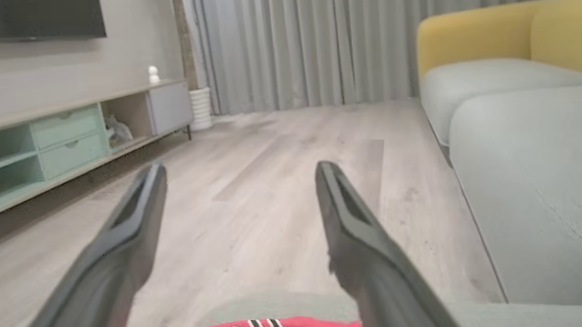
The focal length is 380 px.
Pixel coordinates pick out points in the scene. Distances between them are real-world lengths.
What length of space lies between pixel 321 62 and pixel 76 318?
145.31 inches

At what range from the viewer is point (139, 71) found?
2.838 metres

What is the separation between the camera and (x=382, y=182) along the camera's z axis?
66.53 inches

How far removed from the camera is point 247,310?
41.2 cm

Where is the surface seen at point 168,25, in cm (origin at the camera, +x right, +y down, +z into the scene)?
(-108.5, -123.2, 323.9)

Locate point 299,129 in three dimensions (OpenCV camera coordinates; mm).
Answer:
(60, -254, 2864)

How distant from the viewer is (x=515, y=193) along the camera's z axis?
75.7cm

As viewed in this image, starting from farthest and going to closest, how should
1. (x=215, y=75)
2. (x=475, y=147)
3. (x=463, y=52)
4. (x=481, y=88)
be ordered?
(x=215, y=75), (x=463, y=52), (x=481, y=88), (x=475, y=147)

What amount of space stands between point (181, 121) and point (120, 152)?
715 millimetres

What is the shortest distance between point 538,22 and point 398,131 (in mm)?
964

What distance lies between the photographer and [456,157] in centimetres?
135.9

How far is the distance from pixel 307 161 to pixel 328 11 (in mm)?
1952

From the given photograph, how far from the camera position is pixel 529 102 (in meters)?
1.180

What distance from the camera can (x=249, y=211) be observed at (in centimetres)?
155.6

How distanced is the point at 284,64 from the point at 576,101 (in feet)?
9.223

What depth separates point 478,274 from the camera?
3.365 feet

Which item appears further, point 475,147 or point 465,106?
point 465,106

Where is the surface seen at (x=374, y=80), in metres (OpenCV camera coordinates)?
(0.741, -0.749, 3.553)

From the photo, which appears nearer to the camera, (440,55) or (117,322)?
(117,322)

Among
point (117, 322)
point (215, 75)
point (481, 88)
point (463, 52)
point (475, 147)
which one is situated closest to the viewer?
point (117, 322)

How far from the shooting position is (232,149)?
98.78 inches

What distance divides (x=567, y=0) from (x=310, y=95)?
6.813ft

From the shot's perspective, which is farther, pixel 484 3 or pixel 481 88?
pixel 484 3
